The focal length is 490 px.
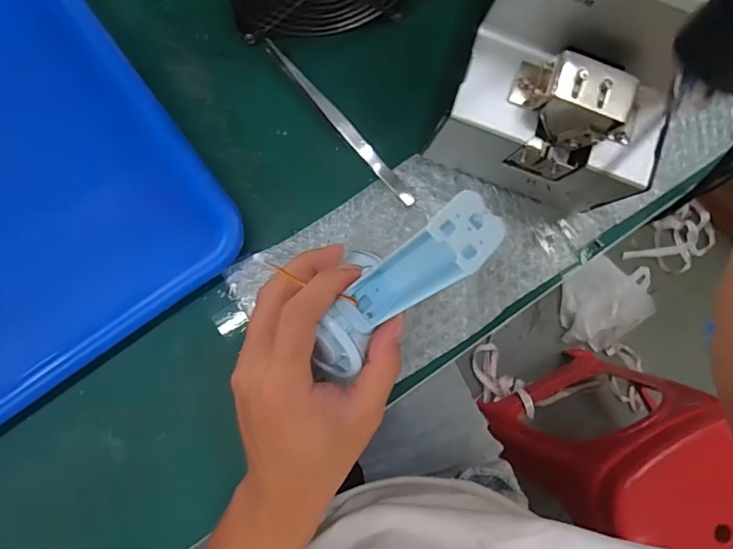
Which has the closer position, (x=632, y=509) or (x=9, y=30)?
(x=9, y=30)

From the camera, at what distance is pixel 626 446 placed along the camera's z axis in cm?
66.4

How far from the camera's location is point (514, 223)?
0.35m

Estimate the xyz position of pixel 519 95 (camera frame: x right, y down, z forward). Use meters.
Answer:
(0.086, -0.100, 0.274)

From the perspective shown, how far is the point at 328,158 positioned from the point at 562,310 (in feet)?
2.95

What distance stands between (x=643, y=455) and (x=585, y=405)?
1.705 feet

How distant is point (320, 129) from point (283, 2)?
0.08m

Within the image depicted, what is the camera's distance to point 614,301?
1.08m

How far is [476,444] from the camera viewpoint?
49.2cm

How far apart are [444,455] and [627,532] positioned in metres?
0.34

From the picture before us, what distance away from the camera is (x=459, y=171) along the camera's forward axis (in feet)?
1.12

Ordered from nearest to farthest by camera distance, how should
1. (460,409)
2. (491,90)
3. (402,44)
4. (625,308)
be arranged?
(491,90) → (402,44) → (460,409) → (625,308)

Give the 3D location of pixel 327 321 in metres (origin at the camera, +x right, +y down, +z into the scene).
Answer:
(-0.021, 0.025, 0.259)

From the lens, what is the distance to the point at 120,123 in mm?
336

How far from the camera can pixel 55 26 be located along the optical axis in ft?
1.09

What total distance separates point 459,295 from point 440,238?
0.15 meters

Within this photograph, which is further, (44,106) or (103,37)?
(44,106)

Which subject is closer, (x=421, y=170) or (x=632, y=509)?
(x=421, y=170)

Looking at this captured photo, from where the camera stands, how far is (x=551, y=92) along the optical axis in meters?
0.26

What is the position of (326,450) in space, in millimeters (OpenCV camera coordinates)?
(-21, 92, 258)

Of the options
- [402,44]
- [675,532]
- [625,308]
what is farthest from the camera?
[625,308]

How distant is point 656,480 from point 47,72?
0.77 metres

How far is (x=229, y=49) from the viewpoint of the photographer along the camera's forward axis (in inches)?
13.45
